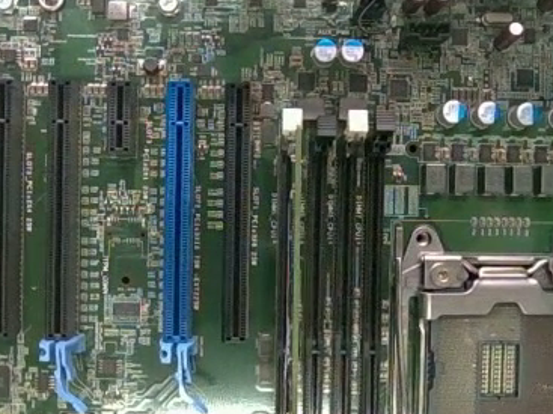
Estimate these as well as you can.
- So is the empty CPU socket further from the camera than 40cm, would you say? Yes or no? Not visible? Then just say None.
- No
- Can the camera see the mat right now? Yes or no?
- No
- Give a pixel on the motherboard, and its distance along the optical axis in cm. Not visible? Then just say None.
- 130,274, 21.2cm
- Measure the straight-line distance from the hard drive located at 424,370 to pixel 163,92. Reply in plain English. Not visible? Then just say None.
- None
